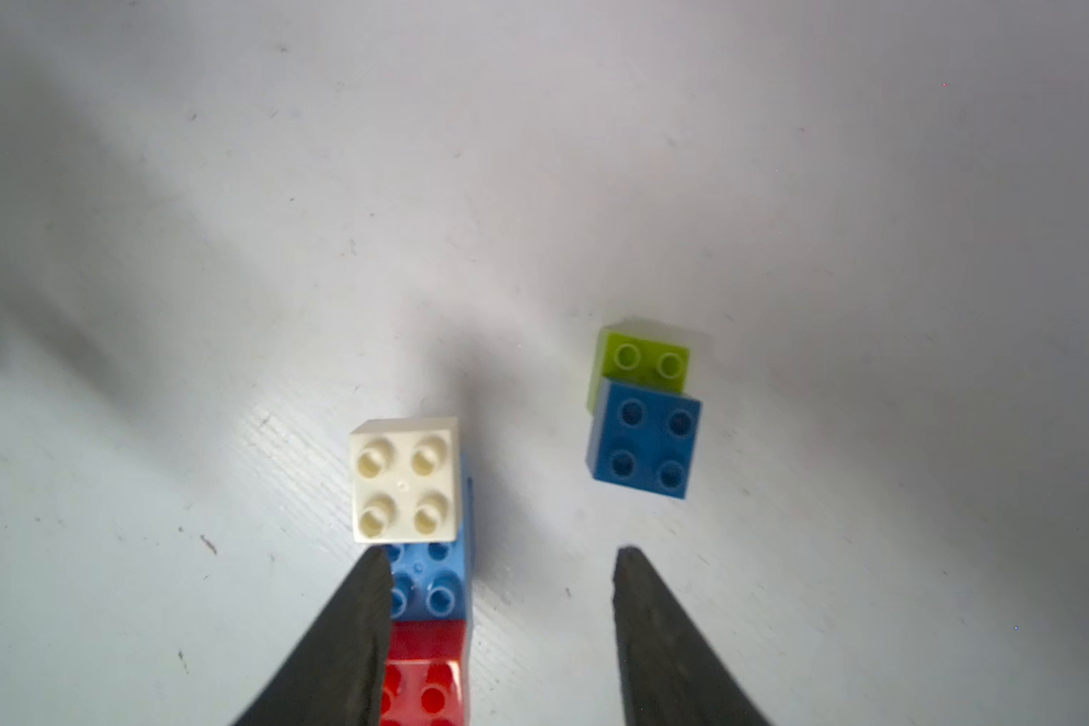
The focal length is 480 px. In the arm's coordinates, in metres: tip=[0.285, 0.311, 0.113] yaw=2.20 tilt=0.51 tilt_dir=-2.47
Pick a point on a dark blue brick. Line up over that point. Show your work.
Dark blue brick: at (642, 422)
Going straight down, the gripper lands at: (499, 444)
Gap right in the image ≈ 0.048 m
Gap up in the image ≈ 0.016 m
Image right, in the arm's axes = (cos(yaw), sin(yaw)) = (cos(2.20), sin(2.20)) = (-0.589, 0.808)
Image up, in the arm's axes = (-sin(yaw), cos(yaw)) = (-0.808, -0.589)
Move = gap right · image right + gap up · image up = 0.048 · (-0.589, 0.808) + 0.016 · (-0.808, -0.589) = (-0.041, 0.029) m
Target = tip + move = (0.285, 0.311) + (-0.041, 0.029) = (0.244, 0.340) m
Length of the move = √((-0.041)² + 0.029²) = 0.050 m
Lined up already (within 0.02 m)? 0.050 ≥ 0.02, so no
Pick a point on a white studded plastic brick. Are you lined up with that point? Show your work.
White studded plastic brick: at (403, 455)
Going straight down, the gripper lands at: (499, 444)
Gap right in the image ≈ -0.028 m
Gap up in the image ≈ 0.009 m (as if seen from straight overhead; perspective puts the point's pixel below the landing spot)
Image right, in the arm's axes = (cos(yaw), sin(yaw)) = (cos(2.20), sin(2.20)) = (-0.589, 0.808)
Image up, in the arm's axes = (-sin(yaw), cos(yaw)) = (-0.808, -0.589)
Move = gap right · image right + gap up · image up = -0.028 · (-0.589, 0.808) + 0.009 · (-0.808, -0.589) = (0.009, -0.028) m
Target = tip + move = (0.285, 0.311) + (0.009, -0.028) = (0.294, 0.283) m
Length of the move = √(0.009² + (-0.028)²) = 0.029 m
Lined up (within 0.02 m)? 0.029 ≥ 0.02, so no
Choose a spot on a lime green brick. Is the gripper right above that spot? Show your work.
Lime green brick: at (642, 362)
Going straight down, the gripper lands at: (499, 444)
Gap right in the image ≈ 0.054 m
Gap up in the image ≈ 0.034 m
Image right, in the arm's axes = (cos(yaw), sin(yaw)) = (cos(2.20), sin(2.20)) = (-0.589, 0.808)
Image up, in the arm's axes = (-sin(yaw), cos(yaw)) = (-0.808, -0.589)
Move = gap right · image right + gap up · image up = 0.054 · (-0.589, 0.808) + 0.034 · (-0.808, -0.589) = (-0.059, 0.024) m
Target = tip + move = (0.285, 0.311) + (-0.059, 0.024) = (0.226, 0.335) m
Length of the move = √((-0.059)² + 0.024²) = 0.064 m
Lined up (within 0.02 m)? 0.064 ≥ 0.02, so no
